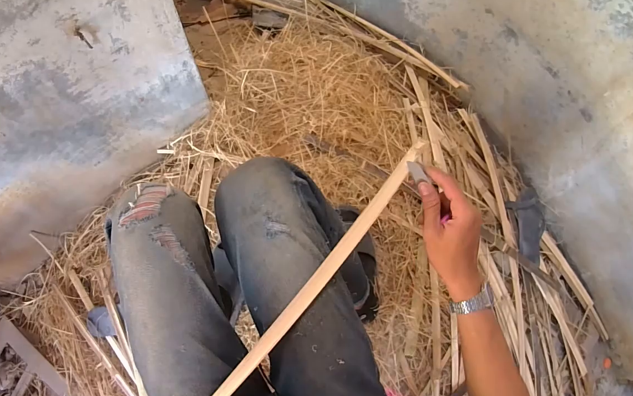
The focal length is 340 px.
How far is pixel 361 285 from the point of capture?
63.6 centimetres

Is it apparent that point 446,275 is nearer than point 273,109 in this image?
Yes

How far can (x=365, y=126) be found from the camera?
92.5cm

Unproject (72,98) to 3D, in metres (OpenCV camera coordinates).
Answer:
(-0.481, -0.222, 0.548)

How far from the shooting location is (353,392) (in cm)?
36.1

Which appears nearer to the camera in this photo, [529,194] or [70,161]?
[70,161]

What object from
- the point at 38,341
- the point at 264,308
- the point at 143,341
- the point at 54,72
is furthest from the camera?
the point at 38,341

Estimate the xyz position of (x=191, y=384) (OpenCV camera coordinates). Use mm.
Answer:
(-136, 208, 323)

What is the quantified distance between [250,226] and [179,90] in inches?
21.25

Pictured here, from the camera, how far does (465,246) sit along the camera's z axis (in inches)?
14.98

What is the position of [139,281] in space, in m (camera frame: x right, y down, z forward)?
(-0.179, 0.083, 0.309)

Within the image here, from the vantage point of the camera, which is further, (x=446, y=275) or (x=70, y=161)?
(x=70, y=161)

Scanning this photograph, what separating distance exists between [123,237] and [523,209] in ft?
3.235

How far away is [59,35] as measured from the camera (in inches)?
16.78

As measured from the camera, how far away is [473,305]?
375 mm

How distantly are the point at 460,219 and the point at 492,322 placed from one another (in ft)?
0.439

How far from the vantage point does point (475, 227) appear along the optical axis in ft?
1.254

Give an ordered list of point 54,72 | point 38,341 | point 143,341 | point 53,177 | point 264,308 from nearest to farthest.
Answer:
point 143,341
point 264,308
point 54,72
point 53,177
point 38,341

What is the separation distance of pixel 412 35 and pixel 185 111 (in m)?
0.749

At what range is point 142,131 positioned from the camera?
30.46 inches

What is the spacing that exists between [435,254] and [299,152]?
602mm

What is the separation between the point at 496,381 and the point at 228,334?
346 millimetres

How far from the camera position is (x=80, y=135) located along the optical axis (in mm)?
632
